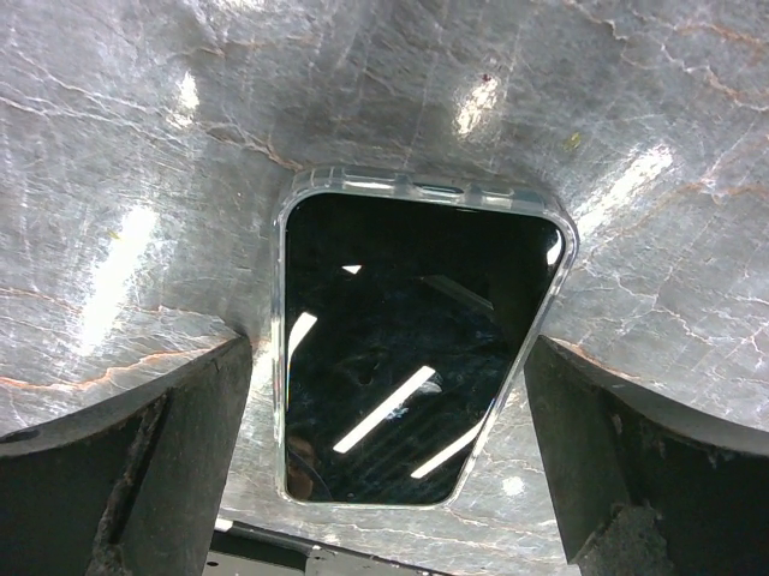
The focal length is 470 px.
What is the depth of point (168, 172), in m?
0.111
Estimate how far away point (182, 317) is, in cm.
14.1
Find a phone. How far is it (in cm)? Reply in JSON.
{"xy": [417, 282], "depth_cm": 12.2}
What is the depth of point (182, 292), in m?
0.135
